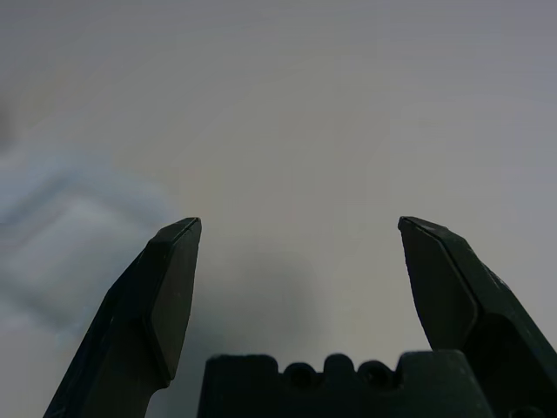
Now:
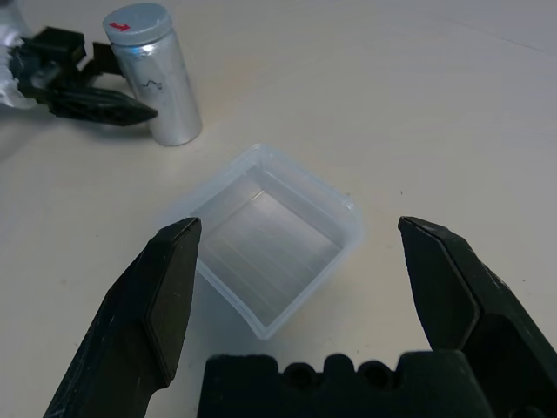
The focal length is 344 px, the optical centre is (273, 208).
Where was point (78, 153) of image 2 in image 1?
out of view
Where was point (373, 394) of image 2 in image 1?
on the gripper
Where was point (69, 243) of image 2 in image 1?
out of view
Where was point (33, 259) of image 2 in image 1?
out of view
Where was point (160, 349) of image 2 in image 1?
on the gripper
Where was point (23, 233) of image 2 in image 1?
out of view
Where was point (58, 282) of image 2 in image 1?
out of view
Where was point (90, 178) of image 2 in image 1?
out of view
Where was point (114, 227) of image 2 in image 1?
out of view
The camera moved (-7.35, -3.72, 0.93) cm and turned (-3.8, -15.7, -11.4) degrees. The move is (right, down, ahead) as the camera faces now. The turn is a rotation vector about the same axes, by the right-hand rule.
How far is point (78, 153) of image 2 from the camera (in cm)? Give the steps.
Same point in image 1: out of view, so can't triangulate
Estimated depth ≈ 35.4 cm
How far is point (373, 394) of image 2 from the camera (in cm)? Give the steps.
Same point in image 1: it moves with the camera, so can't triangulate
Estimated depth ≈ 5.7 cm
